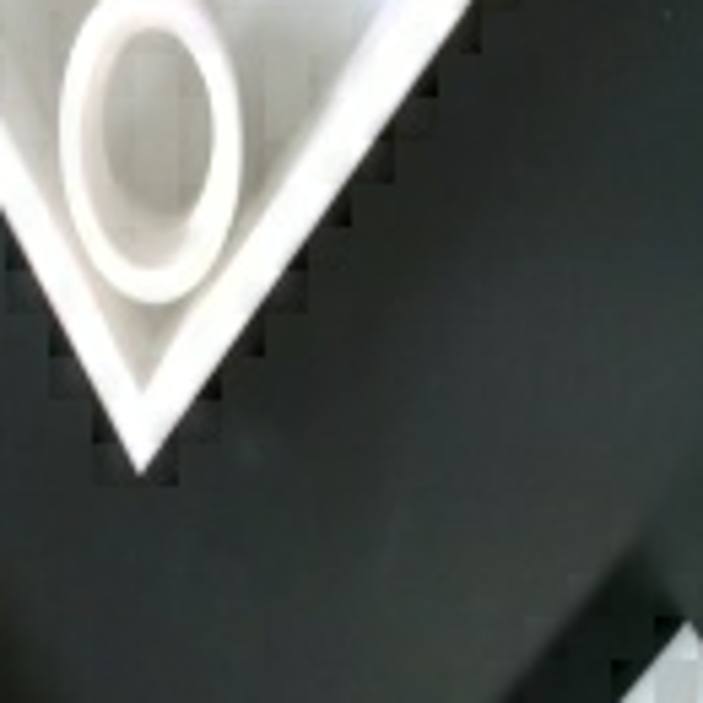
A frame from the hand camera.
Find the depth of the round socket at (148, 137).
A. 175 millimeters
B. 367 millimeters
A
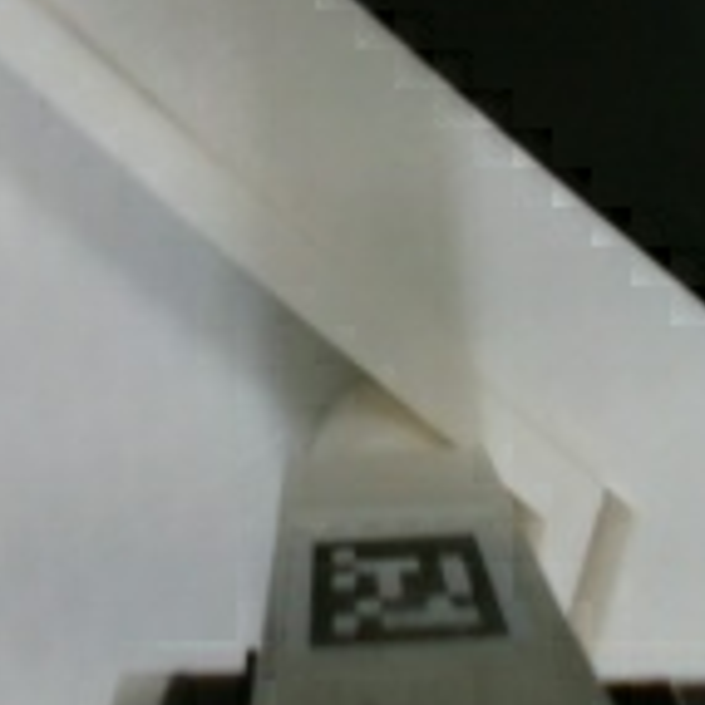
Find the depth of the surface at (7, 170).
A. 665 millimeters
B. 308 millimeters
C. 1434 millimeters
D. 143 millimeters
D
